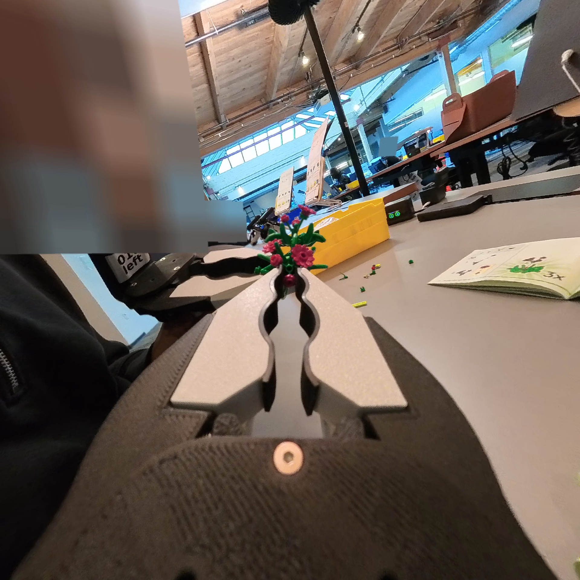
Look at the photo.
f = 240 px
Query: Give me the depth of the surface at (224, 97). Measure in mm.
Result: I'd estimate 4903 mm.
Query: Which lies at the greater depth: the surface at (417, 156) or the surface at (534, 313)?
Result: The farther one is the surface at (417, 156).
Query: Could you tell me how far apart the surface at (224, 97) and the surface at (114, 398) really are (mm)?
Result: They're about 6231 mm apart.
